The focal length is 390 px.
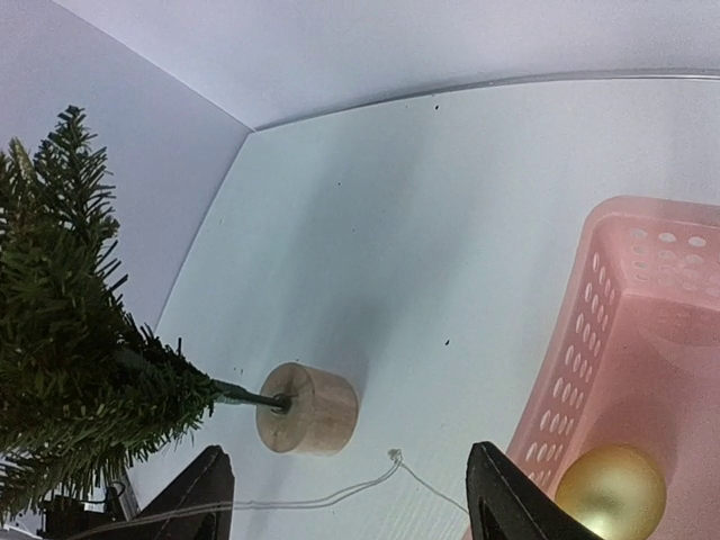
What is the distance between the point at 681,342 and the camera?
0.159 metres

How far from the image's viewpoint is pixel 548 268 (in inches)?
9.37

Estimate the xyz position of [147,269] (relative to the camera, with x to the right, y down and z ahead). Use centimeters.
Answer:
(-38.9, -0.2, 66.9)

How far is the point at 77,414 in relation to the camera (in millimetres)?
150

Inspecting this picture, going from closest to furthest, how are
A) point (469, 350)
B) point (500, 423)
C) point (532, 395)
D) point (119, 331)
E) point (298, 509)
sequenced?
point (532, 395), point (119, 331), point (500, 423), point (469, 350), point (298, 509)

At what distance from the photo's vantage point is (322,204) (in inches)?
17.74

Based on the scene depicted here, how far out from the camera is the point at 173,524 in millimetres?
58

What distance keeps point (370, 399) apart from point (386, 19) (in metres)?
0.360

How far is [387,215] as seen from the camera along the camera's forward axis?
14.42 inches

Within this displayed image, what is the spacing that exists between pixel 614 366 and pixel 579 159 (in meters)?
0.154

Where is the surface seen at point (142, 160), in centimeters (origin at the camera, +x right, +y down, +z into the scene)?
(-38.8, -20.4, 62.4)

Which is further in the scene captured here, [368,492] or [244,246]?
[244,246]

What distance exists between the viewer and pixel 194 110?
66.9 centimetres

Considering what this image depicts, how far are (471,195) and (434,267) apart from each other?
0.223 feet

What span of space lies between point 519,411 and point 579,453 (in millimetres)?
49

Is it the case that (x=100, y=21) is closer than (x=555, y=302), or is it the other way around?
(x=555, y=302)

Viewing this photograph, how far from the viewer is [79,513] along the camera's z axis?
0.432m
